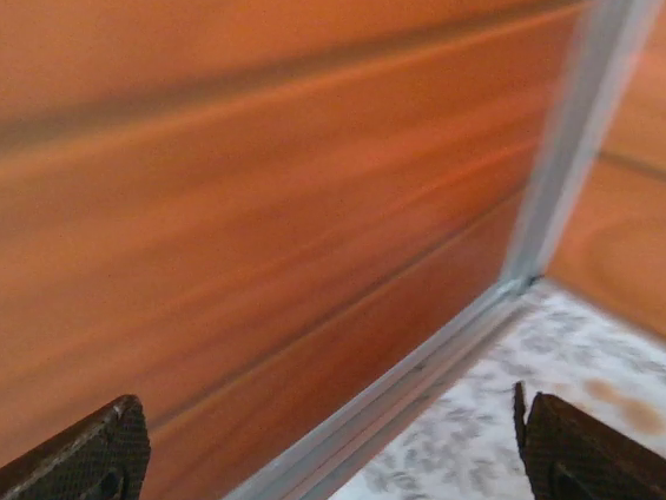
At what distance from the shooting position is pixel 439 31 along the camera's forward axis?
0.309 meters

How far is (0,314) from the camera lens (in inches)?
7.65

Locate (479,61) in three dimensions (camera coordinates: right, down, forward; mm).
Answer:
(114, -147, 361)

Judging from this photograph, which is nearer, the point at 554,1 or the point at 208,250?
the point at 208,250

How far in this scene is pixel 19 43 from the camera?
0.504 ft

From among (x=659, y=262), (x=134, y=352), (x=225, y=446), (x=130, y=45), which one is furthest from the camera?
(x=659, y=262)

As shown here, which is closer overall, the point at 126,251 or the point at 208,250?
the point at 126,251

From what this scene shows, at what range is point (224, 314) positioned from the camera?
0.970 feet

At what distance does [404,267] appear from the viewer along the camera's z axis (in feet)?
1.439

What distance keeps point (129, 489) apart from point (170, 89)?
164 millimetres

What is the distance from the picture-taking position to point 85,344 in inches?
9.17

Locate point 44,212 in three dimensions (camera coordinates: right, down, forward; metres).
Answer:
(-0.118, -0.015, 0.186)

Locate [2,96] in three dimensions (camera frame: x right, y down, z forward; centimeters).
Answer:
(-11.4, -5.3, 15.7)

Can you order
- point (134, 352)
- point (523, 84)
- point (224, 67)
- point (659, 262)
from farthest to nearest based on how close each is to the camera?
point (659, 262) > point (523, 84) > point (134, 352) > point (224, 67)

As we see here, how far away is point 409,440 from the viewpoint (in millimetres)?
428

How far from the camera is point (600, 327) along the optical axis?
1.796 ft

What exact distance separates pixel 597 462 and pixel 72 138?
0.644ft

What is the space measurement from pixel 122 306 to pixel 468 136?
1.022ft

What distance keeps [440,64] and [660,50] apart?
28.1 centimetres

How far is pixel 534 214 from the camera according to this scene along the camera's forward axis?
0.598 meters

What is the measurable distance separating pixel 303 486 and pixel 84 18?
1.228 feet

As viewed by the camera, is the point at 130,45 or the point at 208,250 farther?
the point at 208,250

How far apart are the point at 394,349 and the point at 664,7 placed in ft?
1.392
